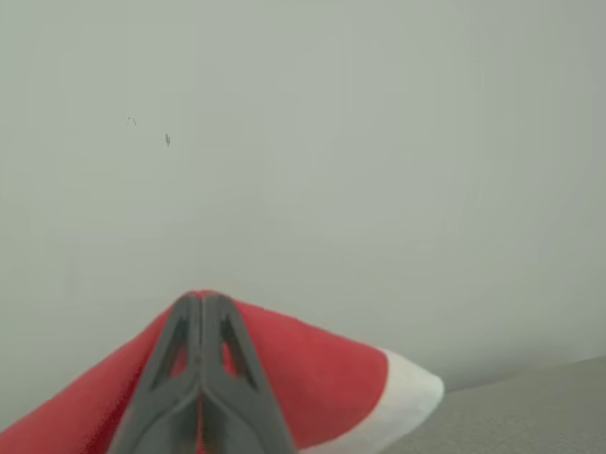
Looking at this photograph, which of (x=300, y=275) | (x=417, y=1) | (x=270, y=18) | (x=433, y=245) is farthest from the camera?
(x=433, y=245)

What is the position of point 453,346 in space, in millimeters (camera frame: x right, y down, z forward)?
(183, 149, 690)

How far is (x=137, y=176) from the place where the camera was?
1.341ft

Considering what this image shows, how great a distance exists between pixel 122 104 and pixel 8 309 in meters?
0.202

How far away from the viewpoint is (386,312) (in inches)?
23.95

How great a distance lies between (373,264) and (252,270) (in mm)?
135

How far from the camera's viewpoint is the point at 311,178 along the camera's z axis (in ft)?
1.583

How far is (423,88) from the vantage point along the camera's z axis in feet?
1.621

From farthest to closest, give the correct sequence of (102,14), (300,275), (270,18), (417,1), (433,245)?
(433,245) > (300,275) > (417,1) > (270,18) > (102,14)

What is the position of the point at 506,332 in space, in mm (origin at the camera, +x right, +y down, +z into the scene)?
(253, 136, 718)

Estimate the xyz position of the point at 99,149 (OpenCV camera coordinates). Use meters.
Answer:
(-0.155, -0.061, 0.387)

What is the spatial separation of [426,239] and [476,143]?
0.345 feet

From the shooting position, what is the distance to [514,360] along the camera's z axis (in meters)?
0.757

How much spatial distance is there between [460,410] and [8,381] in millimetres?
433

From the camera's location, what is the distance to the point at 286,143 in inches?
17.96

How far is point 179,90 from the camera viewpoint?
1.303 feet

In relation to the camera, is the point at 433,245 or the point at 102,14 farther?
the point at 433,245

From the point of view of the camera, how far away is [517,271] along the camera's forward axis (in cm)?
66.9

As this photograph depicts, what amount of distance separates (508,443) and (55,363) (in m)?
0.420

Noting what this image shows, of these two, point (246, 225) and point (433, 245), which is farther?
point (433, 245)

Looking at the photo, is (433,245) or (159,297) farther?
(433,245)

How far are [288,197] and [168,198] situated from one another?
4.33 inches

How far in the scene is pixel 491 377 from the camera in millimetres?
754
